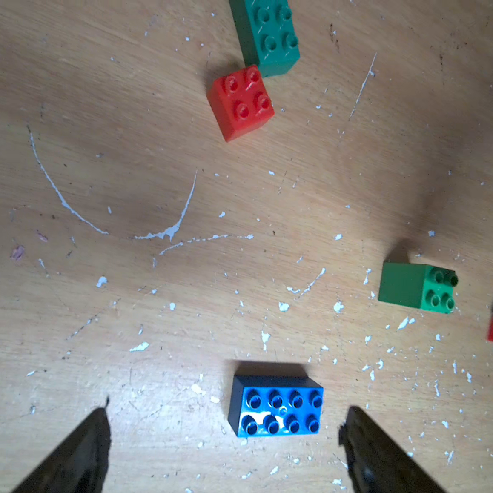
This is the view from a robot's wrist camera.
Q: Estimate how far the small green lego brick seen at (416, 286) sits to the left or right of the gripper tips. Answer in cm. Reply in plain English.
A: 15.0cm right.
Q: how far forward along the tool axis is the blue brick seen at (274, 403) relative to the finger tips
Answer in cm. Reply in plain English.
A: Around 7.2cm forward.
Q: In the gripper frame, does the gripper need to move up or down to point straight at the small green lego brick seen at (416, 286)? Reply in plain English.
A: It's down in the gripper's frame.
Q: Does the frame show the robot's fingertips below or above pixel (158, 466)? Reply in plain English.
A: The robot's fingertips appear above pixel (158, 466) in the frame.
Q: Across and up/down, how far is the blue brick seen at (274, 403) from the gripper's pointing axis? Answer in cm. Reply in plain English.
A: Shift 3.9cm right and 8.6cm down.
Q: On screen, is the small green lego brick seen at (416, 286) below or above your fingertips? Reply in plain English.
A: In the shot, the small green lego brick seen at (416, 286) is above the fingertips.
